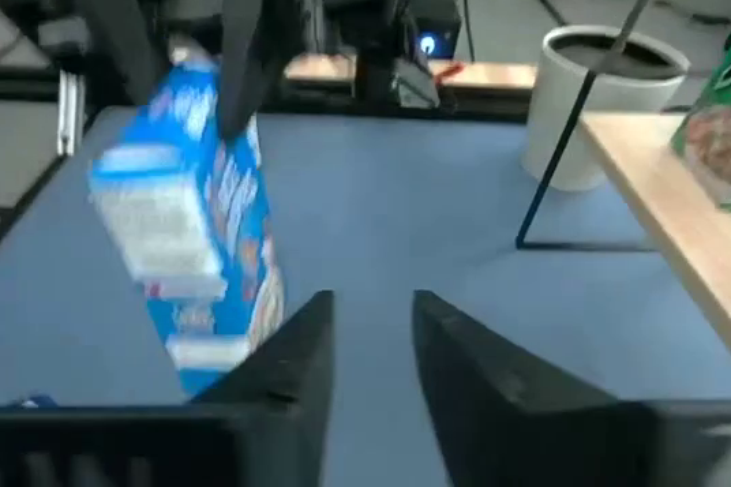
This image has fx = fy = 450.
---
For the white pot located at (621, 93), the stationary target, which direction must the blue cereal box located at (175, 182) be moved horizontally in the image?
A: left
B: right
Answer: B
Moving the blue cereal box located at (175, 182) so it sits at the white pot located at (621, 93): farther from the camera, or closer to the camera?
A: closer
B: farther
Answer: B
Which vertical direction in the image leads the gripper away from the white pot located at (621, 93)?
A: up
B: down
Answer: B
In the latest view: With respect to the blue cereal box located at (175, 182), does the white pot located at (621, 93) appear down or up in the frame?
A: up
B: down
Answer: A
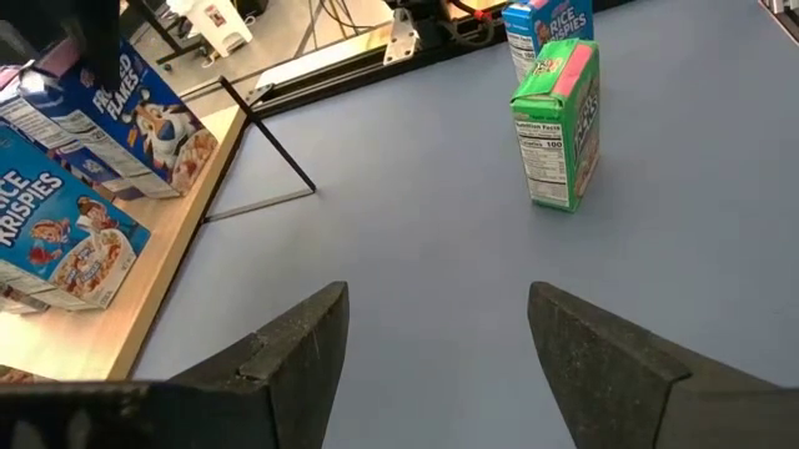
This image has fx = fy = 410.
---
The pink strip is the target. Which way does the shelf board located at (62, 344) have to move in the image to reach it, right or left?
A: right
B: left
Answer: A
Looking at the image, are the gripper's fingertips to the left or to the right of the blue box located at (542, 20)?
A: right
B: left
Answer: B
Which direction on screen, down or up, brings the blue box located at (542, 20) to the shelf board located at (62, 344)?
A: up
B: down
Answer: B
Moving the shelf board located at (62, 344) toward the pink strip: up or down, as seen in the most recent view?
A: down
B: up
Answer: B
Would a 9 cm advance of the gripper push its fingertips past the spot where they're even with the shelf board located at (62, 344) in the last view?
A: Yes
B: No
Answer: B
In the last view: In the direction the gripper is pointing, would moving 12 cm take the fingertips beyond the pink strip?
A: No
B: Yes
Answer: A
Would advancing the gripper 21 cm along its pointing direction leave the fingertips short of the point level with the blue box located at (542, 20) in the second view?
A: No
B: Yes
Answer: B
